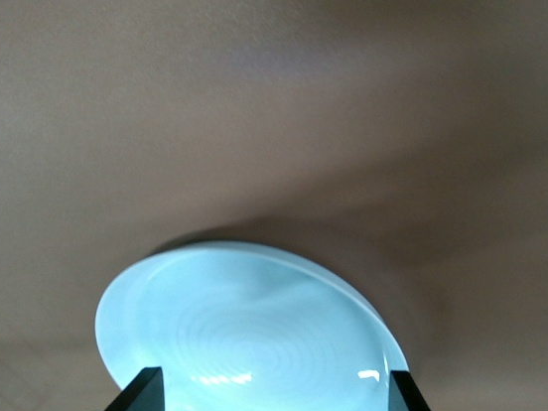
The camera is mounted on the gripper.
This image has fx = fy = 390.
**Where does the plate seen at (248, 348) sit laterally compared with the fingertips? Roughly is fine. Say it as you would aloud.**
Left by one inch

**How far back from the lens is the plate seen at (248, 348)? Roughly is fine. Say it as you would aloud.**
Nine inches

